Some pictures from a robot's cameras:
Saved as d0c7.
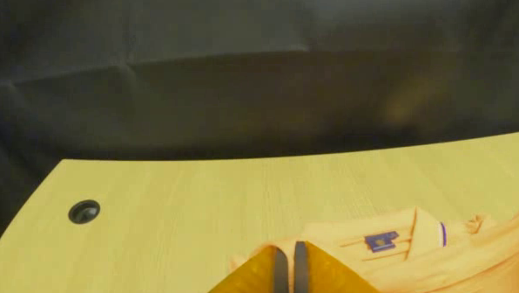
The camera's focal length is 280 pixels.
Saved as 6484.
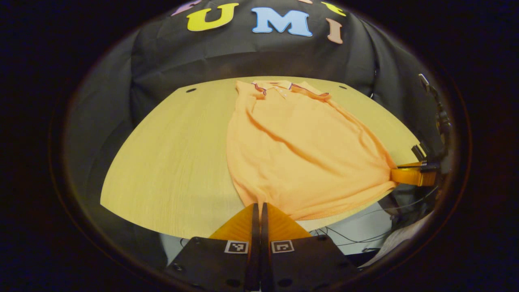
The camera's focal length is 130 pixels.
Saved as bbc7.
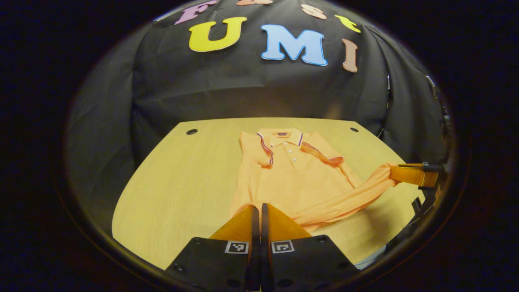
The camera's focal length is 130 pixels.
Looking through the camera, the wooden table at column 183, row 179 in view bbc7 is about 31 cm away.
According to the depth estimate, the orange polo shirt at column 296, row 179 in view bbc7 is 32 cm from the camera.
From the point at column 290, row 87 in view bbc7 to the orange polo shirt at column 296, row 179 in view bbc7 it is 56 cm.
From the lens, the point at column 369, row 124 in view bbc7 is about 71 cm away.
